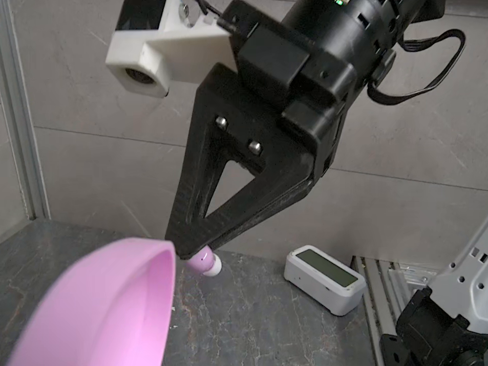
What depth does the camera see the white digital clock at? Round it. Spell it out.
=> twenty-three inches
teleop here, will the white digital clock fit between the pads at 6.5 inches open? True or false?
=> true
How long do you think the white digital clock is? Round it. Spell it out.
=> six inches
